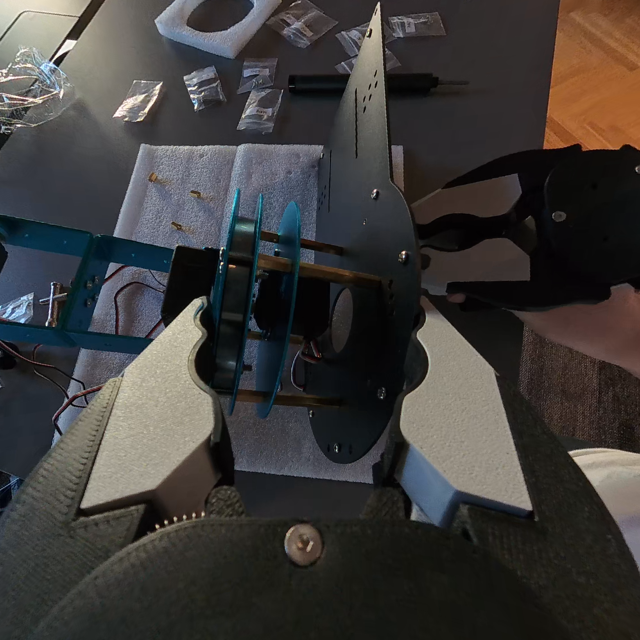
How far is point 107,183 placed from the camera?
0.334 m

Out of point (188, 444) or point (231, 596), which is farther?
point (188, 444)

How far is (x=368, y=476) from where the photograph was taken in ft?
0.754

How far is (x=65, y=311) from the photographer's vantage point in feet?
0.479

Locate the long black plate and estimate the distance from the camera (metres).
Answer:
(368,192), 0.175 metres

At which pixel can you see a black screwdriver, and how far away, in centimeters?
(315,81), 34.5 centimeters

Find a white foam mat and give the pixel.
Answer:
[189, 176]

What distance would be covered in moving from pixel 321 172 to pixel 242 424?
233 mm

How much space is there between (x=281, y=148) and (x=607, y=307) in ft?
1.010

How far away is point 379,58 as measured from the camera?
18.8 cm

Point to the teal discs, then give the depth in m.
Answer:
(236, 294), 0.122 m

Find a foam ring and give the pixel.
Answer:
[218, 14]

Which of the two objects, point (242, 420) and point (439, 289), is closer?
point (439, 289)

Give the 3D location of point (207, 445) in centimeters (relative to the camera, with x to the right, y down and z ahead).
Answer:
(-2.5, 2.8, 6.9)

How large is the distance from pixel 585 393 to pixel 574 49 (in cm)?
189.8

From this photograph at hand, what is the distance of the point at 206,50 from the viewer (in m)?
0.388

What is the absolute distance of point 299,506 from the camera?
22.8 cm

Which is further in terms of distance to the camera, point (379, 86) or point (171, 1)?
point (171, 1)

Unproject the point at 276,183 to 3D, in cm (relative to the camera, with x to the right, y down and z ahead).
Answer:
(-4.4, -13.7, 31.7)

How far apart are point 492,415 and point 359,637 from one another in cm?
5.4

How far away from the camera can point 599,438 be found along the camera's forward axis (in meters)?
1.173

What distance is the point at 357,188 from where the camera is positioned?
0.191m
